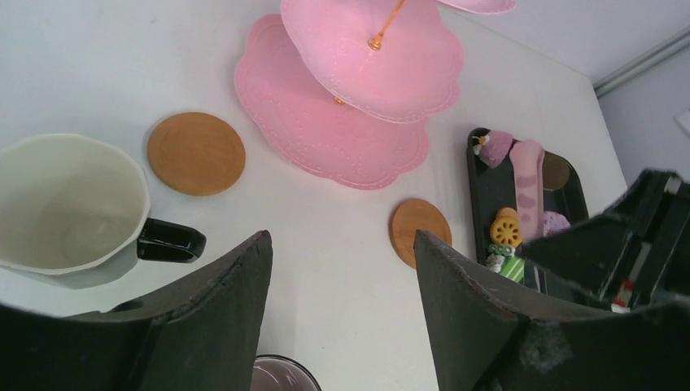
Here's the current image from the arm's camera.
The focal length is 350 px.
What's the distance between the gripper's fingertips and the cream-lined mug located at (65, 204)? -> ~9.1 inches.
